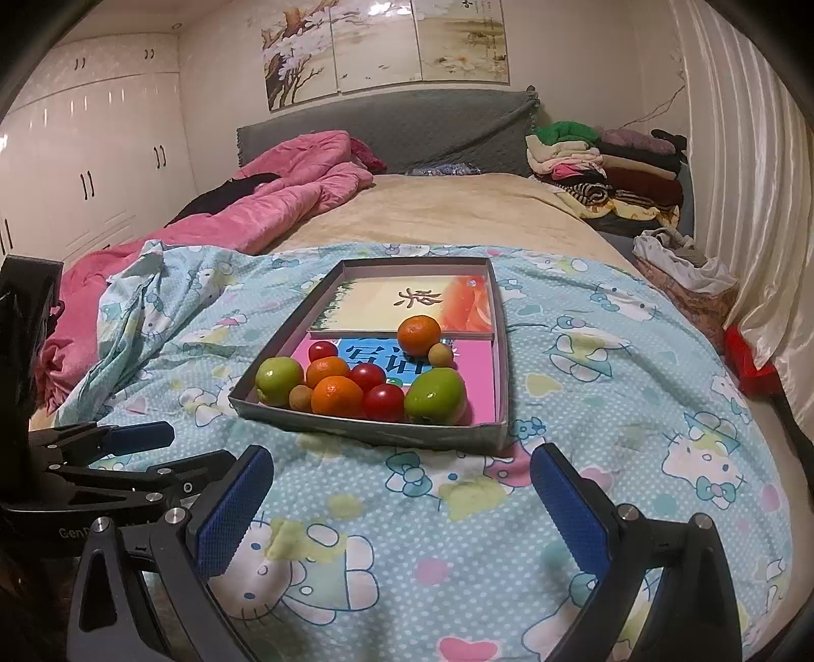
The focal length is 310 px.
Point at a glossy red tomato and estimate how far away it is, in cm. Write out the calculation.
Pixel: (382, 403)
Opposite edges: (362, 402), (403, 402)
Size in the image = 403 - 362 = 41 px
Physical size: about 3.0 cm
Depth = focal length * physical size / size in the image = 310 * 3.0 / 41 = 22.7 cm
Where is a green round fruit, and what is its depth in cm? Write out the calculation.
Pixel: (436, 396)
Opposite edges: (405, 396), (466, 396)
Size in the image = 466 - 405 = 61 px
Physical size: about 4.3 cm
Depth = focal length * physical size / size in the image = 310 * 4.3 / 61 = 21.9 cm
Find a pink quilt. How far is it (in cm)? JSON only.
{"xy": [250, 230], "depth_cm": 61.8}
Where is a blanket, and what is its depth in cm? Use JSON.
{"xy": [394, 555], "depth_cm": 16.7}
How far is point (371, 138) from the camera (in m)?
1.681
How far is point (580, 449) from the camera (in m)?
0.200
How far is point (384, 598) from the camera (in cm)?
14.4
